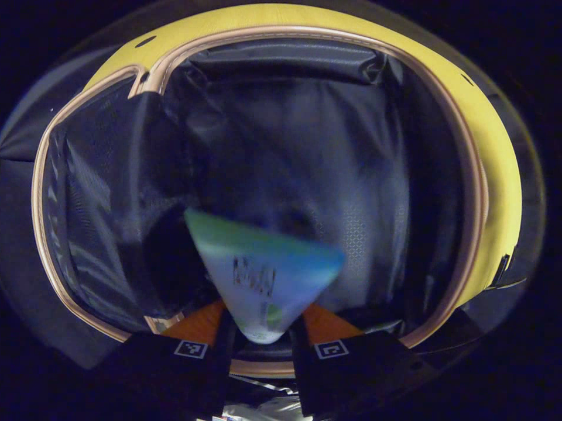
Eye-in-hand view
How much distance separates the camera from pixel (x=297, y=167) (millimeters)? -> Roughly 162 millimeters from the viewpoint.
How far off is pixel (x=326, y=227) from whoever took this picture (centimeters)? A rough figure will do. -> It's roughly 16 centimeters from the lens.
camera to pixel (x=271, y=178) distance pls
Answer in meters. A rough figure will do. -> Close to 0.16 meters.
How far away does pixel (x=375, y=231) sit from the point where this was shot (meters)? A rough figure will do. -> Its depth is about 0.17 meters.
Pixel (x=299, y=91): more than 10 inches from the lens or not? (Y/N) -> N
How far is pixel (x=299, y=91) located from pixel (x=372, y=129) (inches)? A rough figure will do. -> Around 3 inches, point to point.
